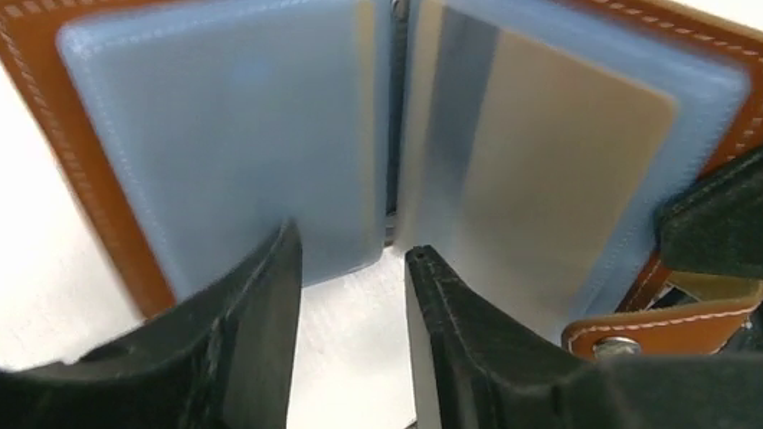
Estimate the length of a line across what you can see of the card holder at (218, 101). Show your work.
Physical size: about 13.2 cm
Opposite edges: (23, 97), (725, 161)
Size in the image = sqrt((725 - 23)^2 + (161 - 97)^2) = 705 px
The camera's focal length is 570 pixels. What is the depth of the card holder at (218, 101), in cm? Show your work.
Distance from the camera = focal length * physical size / size in the image = 570 * 13.2 / 705 = 10.7 cm
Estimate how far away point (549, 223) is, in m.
0.134
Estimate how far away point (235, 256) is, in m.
0.150
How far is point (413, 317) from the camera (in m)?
0.115
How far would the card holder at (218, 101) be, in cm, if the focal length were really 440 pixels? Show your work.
Distance from the camera = focal length * physical size / size in the image = 440 * 13.2 / 705 = 8.2 cm
